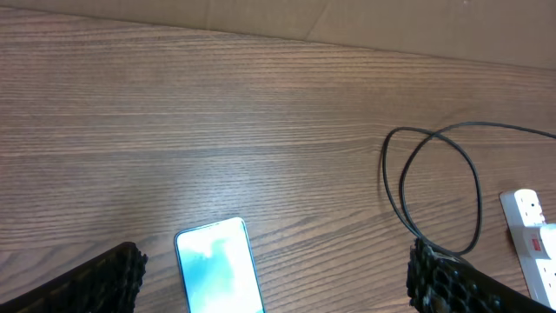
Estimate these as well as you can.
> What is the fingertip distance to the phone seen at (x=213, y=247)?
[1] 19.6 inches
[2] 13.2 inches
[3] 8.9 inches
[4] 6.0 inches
[3]
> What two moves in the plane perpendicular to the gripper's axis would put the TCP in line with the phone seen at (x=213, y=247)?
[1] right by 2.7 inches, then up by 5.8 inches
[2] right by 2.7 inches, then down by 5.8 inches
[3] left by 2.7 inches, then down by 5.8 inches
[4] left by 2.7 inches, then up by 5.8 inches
[3]
